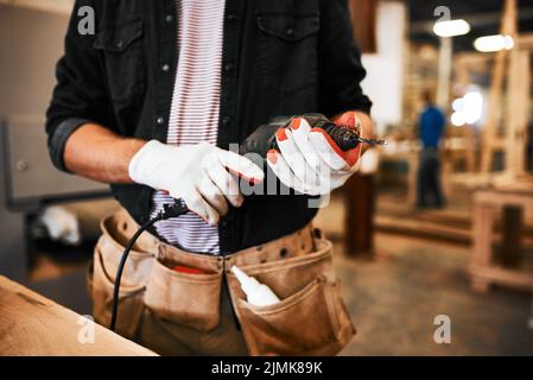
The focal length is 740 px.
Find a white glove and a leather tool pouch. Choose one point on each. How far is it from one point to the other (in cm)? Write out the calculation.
White glove: at (195, 175), depth ≈ 111.9 cm
Leather tool pouch: at (202, 293), depth ≈ 119.1 cm
Offset across the image ≈ 19.0 cm
Depth offset = 119.1 - 111.9 = 7.2 cm
Distance = √(offset across the image² + depth offset²) = √(19.0² + 7.2²) = 20.3 cm
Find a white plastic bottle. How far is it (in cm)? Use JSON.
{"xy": [255, 290], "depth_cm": 117.9}
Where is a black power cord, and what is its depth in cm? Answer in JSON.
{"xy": [132, 241], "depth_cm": 116.9}
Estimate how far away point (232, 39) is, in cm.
122.5
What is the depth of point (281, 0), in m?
1.255
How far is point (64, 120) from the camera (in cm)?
127.8
